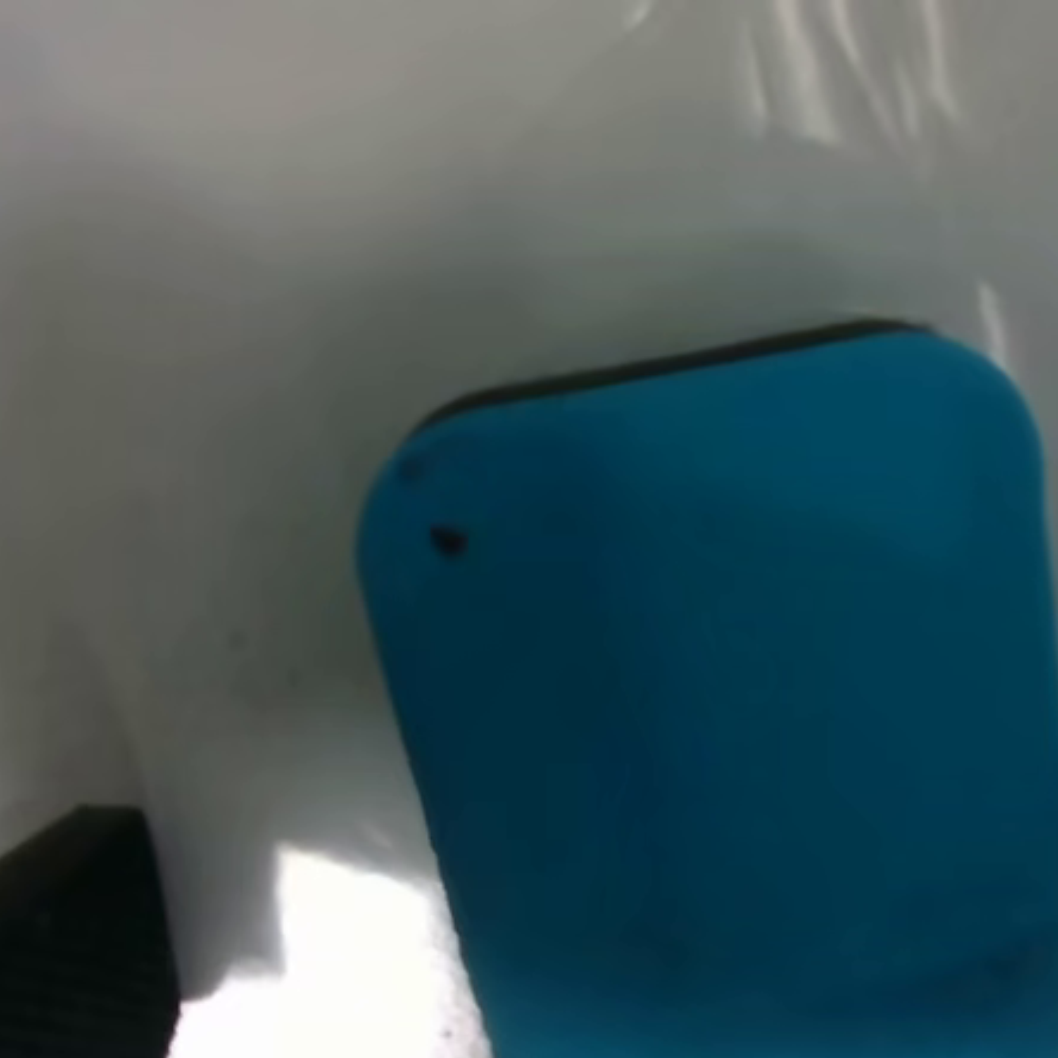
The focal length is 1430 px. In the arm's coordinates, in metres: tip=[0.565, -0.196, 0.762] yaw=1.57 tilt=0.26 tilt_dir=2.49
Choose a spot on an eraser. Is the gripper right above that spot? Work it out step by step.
Eraser: at (738, 712)
Where the gripper would land: (785, 947)
Gap right in the image ≈ -0.005 m
Gap up in the image ≈ 0.023 m
Image right, in the arm's axes = (cos(yaw), sin(yaw)) = (cos(1.57), sin(1.57)) = (0.001, 1.000)
Image up, in the arm's axes = (-sin(yaw), cos(yaw)) = (-1.000, 0.001)
Move = gap right × image right + gap up × image up = -0.005 × (0.001, 1.000) + 0.023 × (-1.000, 0.001) = (-0.023, -0.005) m
Target = tip + move = (0.565, -0.196) + (-0.023, -0.005) = (0.542, -0.201) m
Distance to move = √((-0.023)² + (-0.005)²) = 0.024 m
Lined up (within 0.02 m)? 0.024 ≥ 0.02, so no
